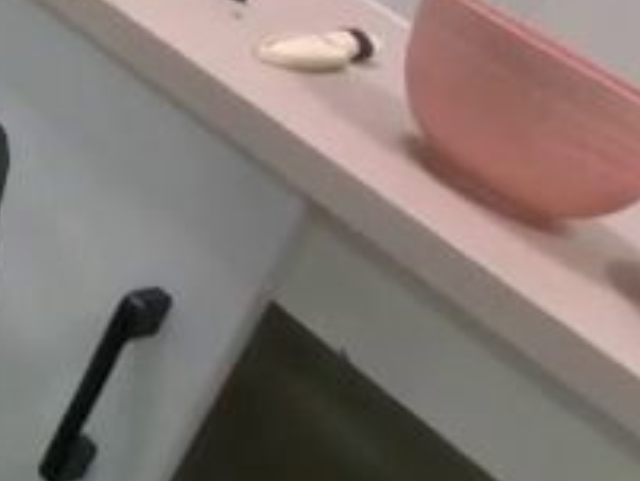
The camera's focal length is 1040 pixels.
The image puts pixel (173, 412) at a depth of 44 centimetres.
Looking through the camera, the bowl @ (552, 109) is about 40 centimetres away.
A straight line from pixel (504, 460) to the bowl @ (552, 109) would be 14 centimetres long.
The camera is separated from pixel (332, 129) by 42 centimetres.
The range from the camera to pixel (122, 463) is 46 centimetres.
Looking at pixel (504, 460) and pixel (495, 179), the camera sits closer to pixel (504, 460).
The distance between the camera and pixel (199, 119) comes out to 42 centimetres.
